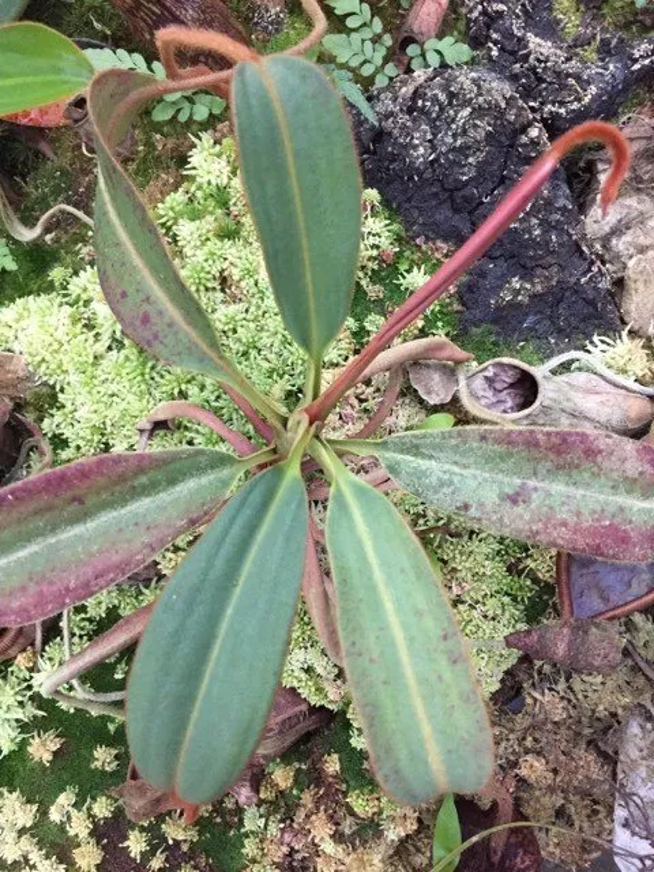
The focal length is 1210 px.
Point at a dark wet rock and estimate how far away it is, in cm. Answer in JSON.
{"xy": [466, 183], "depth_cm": 66.2}
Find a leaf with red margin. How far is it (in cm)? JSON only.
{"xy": [141, 247], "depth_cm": 52.9}
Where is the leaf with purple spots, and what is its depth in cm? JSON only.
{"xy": [403, 653], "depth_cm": 50.1}
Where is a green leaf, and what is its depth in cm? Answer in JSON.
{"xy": [220, 642], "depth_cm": 50.3}
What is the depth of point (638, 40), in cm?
68.2
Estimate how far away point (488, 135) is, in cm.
65.4
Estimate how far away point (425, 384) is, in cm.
66.5
